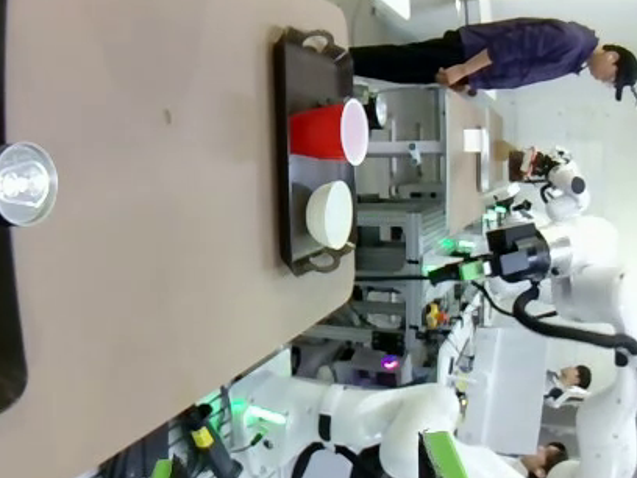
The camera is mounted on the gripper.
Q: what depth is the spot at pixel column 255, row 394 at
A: Approx. 1.298 metres
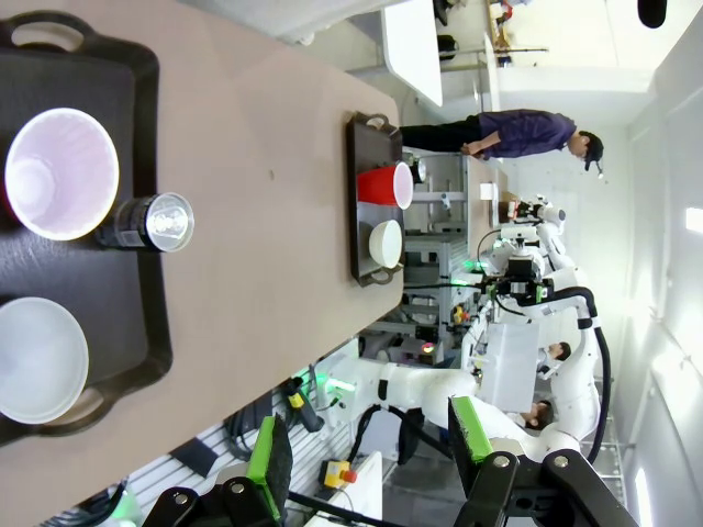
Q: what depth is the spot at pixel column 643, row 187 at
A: Approx. 4.059 metres
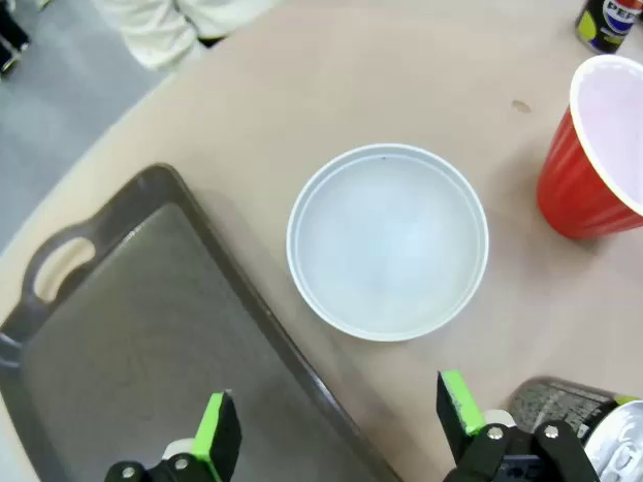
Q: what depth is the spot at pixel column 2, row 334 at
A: Approx. 0.239 metres
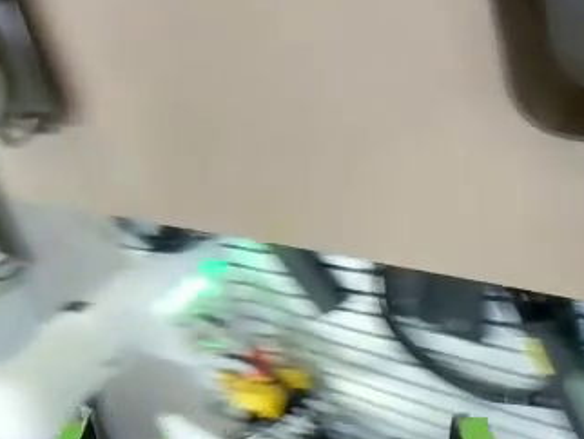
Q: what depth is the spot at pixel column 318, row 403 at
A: Approx. 0.943 metres
